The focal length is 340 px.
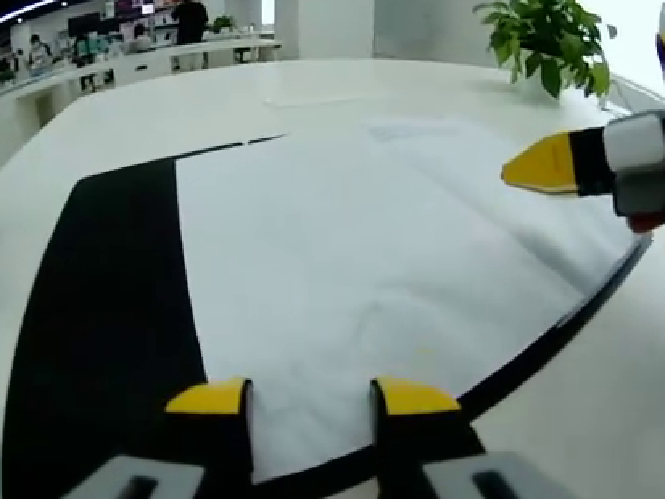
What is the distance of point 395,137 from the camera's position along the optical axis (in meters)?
0.330

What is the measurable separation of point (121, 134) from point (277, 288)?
1.257 ft

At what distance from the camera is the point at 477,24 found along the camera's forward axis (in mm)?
2176

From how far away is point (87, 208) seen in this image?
0.228 meters

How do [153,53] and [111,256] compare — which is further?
[153,53]

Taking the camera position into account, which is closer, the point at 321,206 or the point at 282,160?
the point at 321,206

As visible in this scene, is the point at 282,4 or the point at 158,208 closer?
the point at 158,208

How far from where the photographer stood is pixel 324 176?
0.859ft

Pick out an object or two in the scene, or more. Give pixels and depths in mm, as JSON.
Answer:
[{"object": "cover", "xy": [99, 322], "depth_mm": 141}]

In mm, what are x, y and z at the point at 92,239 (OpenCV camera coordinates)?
(-168, -5, 196)

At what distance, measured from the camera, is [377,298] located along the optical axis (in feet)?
0.529

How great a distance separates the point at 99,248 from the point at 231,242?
0.095 meters

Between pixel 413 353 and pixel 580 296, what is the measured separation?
0.108 m

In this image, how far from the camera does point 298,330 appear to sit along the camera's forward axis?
14.6 cm

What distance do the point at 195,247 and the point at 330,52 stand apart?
288.4 centimetres

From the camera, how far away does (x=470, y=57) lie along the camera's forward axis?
2.370 metres

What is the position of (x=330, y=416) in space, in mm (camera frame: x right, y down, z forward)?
(0, 62, 115)

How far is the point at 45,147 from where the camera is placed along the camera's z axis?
1.226 feet
